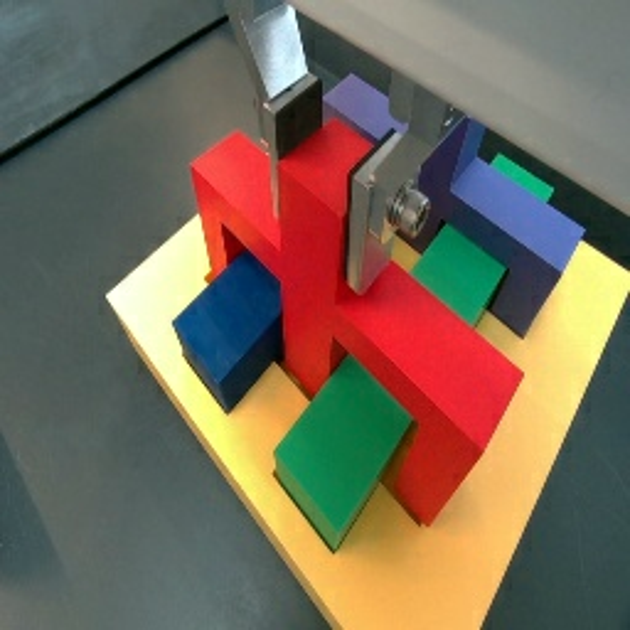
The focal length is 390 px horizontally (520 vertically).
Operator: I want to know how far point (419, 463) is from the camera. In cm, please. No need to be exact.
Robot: 15 centimeters
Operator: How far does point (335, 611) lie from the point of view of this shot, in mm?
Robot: 161 millimeters
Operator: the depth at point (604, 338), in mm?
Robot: 216 millimeters
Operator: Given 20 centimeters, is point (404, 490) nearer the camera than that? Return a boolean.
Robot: true
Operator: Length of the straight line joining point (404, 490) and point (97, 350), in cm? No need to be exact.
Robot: 23 centimeters
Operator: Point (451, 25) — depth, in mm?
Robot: 62 millimeters
